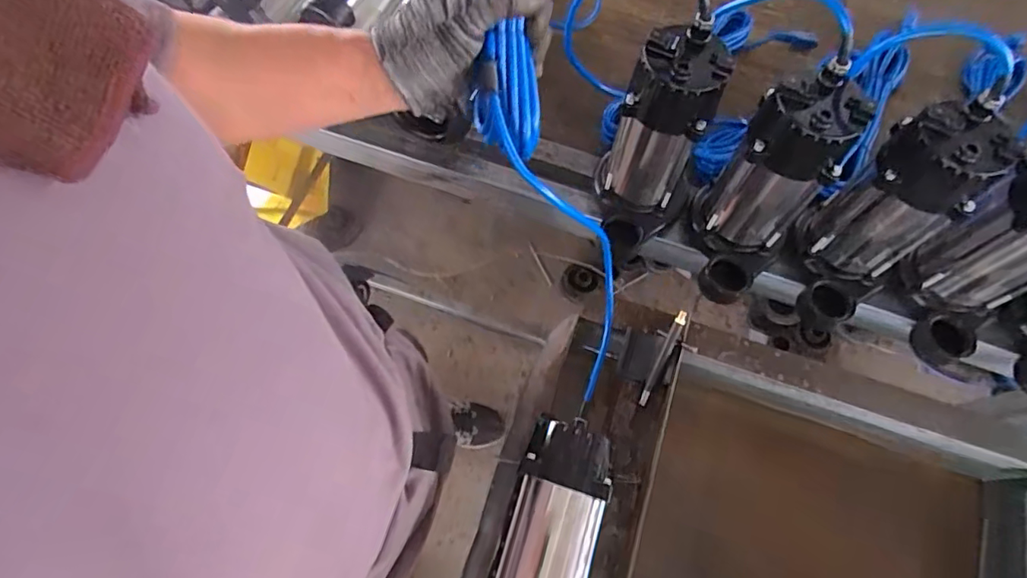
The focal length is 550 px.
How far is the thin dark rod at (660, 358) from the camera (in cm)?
61.4
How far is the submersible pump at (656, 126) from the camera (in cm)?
61.7
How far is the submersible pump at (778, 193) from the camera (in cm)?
59.8
